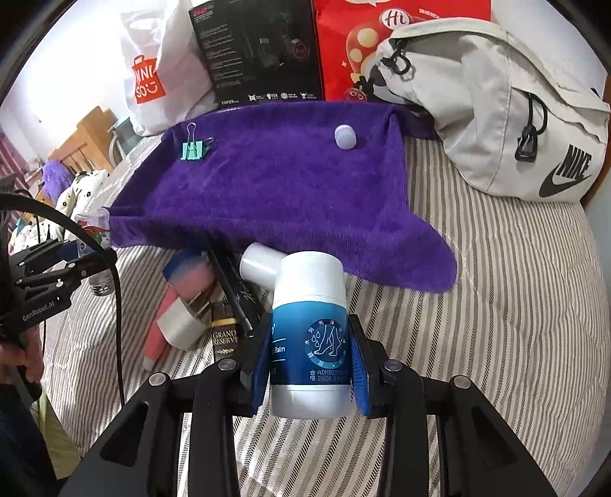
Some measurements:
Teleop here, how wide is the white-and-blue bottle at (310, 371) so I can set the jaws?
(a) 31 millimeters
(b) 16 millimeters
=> a
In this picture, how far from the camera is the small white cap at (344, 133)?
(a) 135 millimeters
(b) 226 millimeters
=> b
